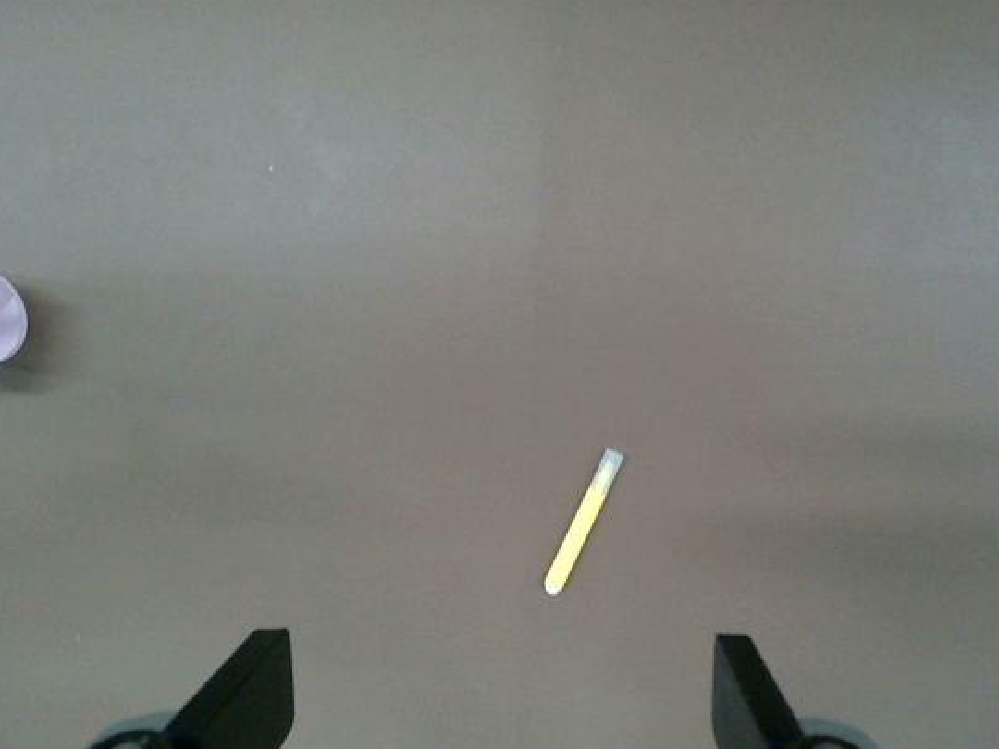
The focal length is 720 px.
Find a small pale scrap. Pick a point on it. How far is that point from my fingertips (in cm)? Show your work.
Where the fingertips would meet: at (510, 649), depth ≈ 16.4 cm
Small pale scrap: at (609, 468), depth ≈ 57.9 cm
Forward = object depth - fingertip depth = 57.9 - 16.4 = 41.5 cm
Right of the fingertips ≈ 5.3 cm
Down from the fingertips ≈ 0.4 cm
Distance = sqrt(forward^2 + right^2 + down^2) = sqrt(41.5^2 + 5.3^2 + 0.4^2) = 41.8 cm
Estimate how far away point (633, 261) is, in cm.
55.2
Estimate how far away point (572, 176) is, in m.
0.55
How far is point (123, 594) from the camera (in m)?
0.64
